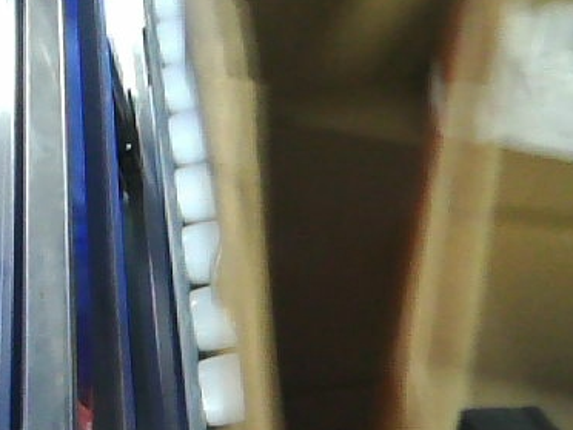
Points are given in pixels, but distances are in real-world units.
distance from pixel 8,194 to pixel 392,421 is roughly 239 mm
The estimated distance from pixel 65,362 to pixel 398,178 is 188 mm.
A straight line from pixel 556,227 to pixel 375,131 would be 101 mm long.
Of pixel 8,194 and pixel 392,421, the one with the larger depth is pixel 8,194.
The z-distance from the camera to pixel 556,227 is 363 mm.
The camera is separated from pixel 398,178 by 398 mm.
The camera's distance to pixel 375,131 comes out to 410 mm.
